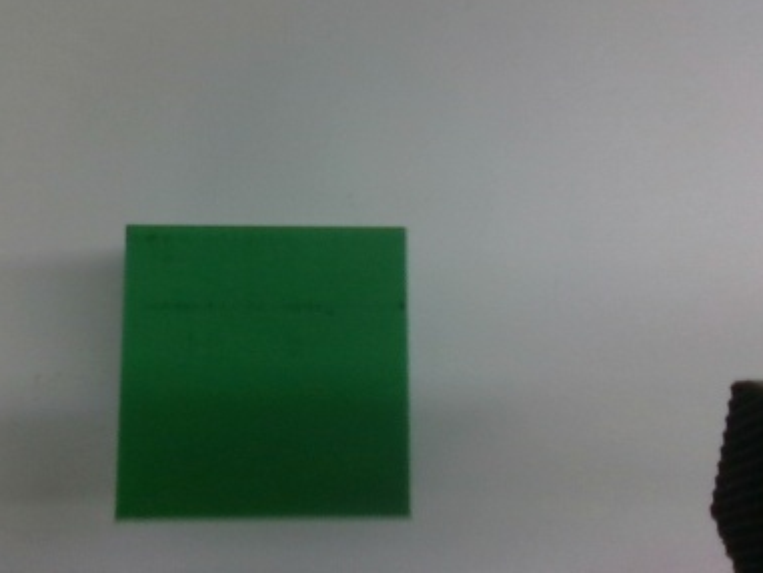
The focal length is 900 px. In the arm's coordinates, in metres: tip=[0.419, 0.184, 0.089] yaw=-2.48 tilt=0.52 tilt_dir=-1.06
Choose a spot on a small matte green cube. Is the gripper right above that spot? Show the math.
Small matte green cube: pixel (263, 399)
Spot straight below the gripper: (337, 445)
Gap right in the image ≈ -0.012 m
Gap up in the image ≈ 0.007 m
Image right, in the arm's axes = (cos(yaw), sin(yaw)) = (cos(-2.48), sin(-2.48)) = (-0.789, -0.614)
Image up, in the arm's axes = (-sin(yaw), cos(yaw)) = (0.614, -0.789)
Move = gap right × image right + gap up × image up = -0.012 × (-0.789, -0.614) + 0.007 × (0.614, -0.789) = (0.014, 0.002) m
Target = tip + move = (0.419, 0.184) + (0.014, 0.002) = (0.433, 0.186) m
Length of the move = √(0.014² + 0.002²) = 0.014 m
Lined up (within 0.02 m)? 0.014 < 0.02, so yes
